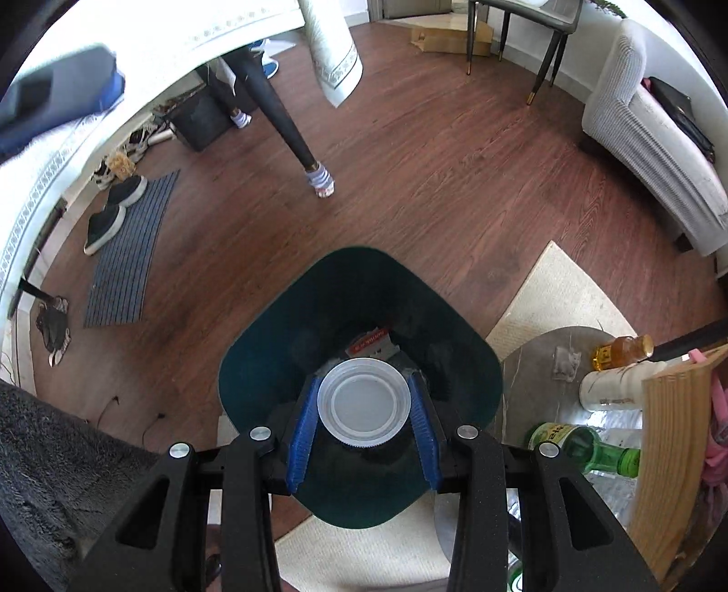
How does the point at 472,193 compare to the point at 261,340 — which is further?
the point at 472,193

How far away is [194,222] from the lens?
0.664 meters

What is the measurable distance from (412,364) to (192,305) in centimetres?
51.9

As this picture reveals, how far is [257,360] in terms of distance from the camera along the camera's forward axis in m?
0.295

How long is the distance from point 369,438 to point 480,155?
2.607ft

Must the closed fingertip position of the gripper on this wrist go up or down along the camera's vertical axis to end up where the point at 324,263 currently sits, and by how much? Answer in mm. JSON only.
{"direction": "up", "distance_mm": 79}

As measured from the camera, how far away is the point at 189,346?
1.817 ft

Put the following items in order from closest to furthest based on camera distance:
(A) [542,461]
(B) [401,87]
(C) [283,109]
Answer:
(A) [542,461] → (C) [283,109] → (B) [401,87]

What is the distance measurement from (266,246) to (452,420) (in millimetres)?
609

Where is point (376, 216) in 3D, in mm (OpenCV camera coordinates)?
(29, -205, 608)

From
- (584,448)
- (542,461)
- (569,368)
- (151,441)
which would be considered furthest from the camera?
(151,441)

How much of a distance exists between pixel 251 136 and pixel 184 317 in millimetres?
627

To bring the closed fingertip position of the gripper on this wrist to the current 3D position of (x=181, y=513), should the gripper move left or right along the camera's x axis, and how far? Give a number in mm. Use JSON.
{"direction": "left", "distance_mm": 44}

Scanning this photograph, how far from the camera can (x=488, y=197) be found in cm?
60.3

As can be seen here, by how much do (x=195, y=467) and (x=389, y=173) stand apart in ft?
2.323

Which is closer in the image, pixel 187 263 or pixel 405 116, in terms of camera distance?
pixel 187 263

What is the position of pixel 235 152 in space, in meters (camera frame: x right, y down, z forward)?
(-0.415, -0.501, 0.739)

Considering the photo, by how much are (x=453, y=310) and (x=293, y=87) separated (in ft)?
3.754

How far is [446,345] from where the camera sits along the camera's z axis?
0.312 metres

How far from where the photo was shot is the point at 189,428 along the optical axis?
0.497 m

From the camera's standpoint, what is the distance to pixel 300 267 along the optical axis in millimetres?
584

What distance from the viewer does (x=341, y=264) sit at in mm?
282

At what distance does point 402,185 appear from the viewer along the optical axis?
24.83 inches

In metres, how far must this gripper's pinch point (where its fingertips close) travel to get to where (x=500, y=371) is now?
0.149

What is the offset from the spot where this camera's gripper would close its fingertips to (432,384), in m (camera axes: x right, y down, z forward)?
(0.119, 0.097, 0.335)

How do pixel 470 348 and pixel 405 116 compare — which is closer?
pixel 470 348

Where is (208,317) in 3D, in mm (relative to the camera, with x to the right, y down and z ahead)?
(-355, 24, 571)
